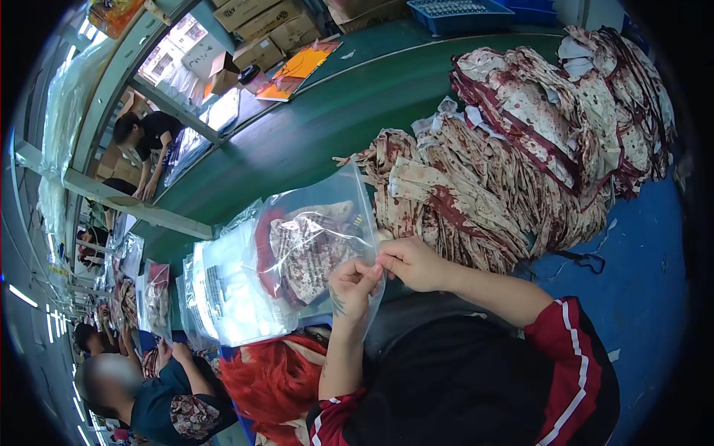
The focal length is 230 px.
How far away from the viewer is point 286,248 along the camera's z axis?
455mm

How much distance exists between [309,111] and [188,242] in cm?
67.8

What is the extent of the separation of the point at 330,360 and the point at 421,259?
0.238 metres

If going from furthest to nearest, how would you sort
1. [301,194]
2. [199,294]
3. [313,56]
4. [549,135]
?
[313,56]
[199,294]
[301,194]
[549,135]

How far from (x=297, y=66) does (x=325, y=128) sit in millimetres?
443

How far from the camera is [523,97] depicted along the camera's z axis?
283 mm

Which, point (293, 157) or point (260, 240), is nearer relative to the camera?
point (260, 240)

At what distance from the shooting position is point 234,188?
2.305ft

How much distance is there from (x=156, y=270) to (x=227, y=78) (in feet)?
5.686

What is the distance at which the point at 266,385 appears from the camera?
1.413 ft

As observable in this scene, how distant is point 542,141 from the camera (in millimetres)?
286

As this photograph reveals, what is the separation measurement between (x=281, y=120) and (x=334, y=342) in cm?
71.8

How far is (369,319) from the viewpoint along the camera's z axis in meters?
0.353

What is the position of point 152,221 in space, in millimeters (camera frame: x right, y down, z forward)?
(-555, -19, 461)

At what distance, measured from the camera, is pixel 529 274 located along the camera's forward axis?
0.928 m

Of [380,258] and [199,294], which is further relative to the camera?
[199,294]

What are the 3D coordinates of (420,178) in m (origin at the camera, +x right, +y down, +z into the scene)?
(0.134, -0.097, 0.422)

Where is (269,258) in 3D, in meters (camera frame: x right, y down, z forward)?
(-0.174, 0.065, 0.469)

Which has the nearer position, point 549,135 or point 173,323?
point 549,135

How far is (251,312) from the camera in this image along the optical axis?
53.2 cm

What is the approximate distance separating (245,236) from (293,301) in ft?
0.785

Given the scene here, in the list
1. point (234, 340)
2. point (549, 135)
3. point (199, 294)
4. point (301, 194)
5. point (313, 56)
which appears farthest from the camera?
point (313, 56)

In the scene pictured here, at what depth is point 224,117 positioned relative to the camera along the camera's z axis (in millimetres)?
848
